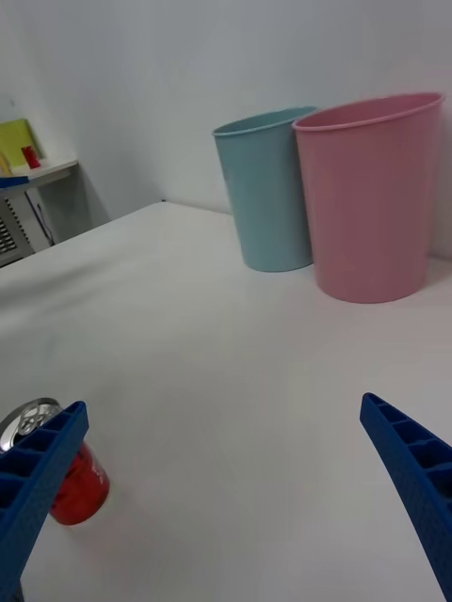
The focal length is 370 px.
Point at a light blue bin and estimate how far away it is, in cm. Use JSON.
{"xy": [261, 167], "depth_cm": 51.4}
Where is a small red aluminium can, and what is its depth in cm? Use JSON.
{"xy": [85, 485], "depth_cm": 29.6}
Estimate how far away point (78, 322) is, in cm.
61.2
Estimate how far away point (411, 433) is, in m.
0.124
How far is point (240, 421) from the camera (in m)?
0.364
